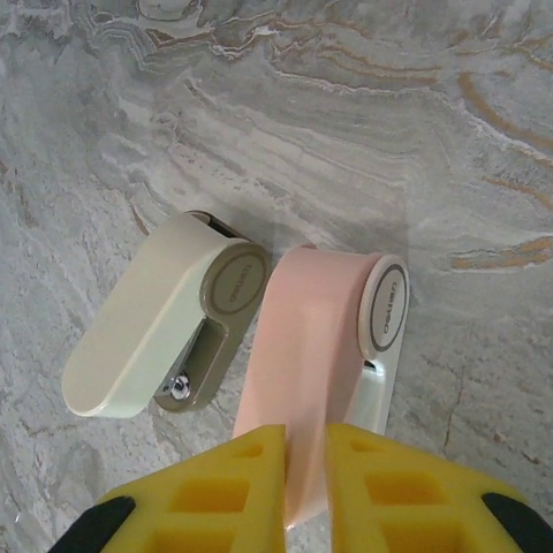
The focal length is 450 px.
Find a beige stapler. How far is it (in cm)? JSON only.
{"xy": [159, 328], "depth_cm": 12.0}
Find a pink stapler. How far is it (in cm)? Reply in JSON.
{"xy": [320, 334], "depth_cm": 9.4}
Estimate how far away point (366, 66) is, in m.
0.13
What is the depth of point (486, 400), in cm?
10.5
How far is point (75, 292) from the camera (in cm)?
20.2
